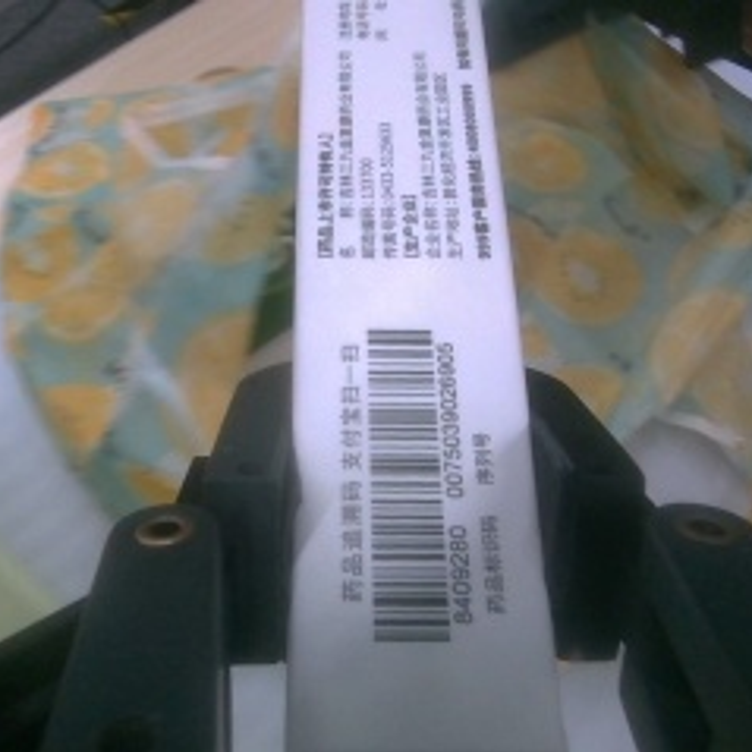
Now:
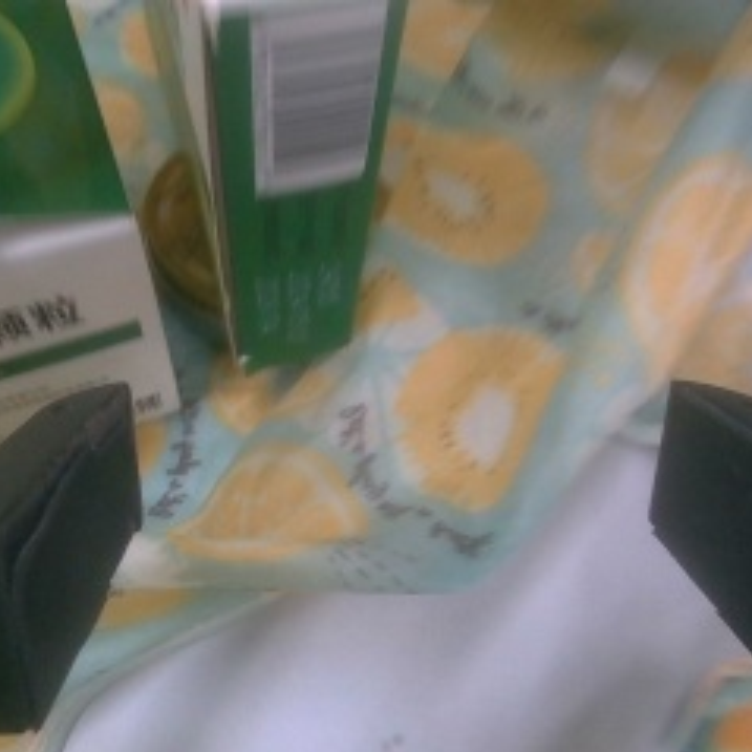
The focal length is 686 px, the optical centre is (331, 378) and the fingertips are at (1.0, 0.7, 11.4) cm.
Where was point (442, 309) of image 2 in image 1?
[561, 350]
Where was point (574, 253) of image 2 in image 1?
[645, 324]
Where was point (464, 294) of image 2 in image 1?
[576, 342]
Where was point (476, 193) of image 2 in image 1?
[597, 280]
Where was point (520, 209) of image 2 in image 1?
[621, 293]
